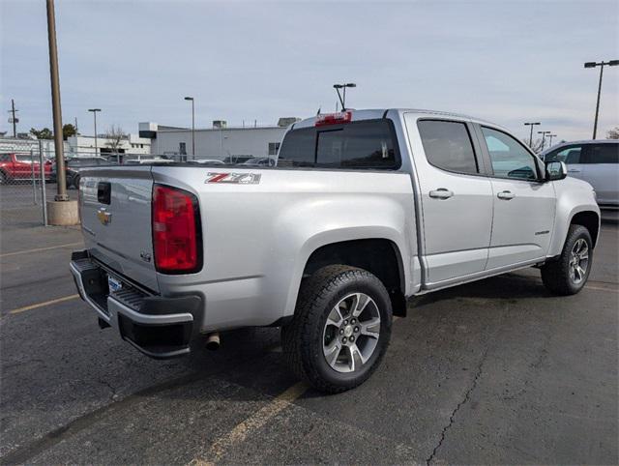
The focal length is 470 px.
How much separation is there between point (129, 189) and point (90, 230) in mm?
971

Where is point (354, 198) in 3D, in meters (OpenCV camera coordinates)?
(0.29, -0.22, 3.05)

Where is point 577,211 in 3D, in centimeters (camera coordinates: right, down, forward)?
(295, -24, 512)

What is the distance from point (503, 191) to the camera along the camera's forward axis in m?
4.16

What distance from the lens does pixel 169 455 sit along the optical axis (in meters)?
2.45

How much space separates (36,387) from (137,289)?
3.90 feet

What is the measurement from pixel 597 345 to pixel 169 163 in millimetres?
3714

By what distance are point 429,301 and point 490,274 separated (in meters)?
0.98

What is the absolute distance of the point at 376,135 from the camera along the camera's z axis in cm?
379

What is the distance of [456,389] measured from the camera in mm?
3172

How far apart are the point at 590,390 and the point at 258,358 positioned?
2.36 meters

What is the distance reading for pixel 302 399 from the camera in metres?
3.02

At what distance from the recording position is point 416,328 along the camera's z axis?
14.2 feet

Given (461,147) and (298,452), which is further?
(461,147)

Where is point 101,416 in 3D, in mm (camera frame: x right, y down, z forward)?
(-1264, 1112, 2828)

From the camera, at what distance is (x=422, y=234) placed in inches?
137

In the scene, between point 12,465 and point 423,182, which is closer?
point 12,465

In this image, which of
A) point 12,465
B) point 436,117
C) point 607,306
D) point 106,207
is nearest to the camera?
point 12,465

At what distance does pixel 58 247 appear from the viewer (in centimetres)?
828

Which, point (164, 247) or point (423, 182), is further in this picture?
point (423, 182)

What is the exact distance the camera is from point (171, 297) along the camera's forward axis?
2457mm

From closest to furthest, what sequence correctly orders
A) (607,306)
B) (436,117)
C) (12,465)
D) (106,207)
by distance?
(12,465)
(106,207)
(436,117)
(607,306)

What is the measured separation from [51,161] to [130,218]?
78.5ft
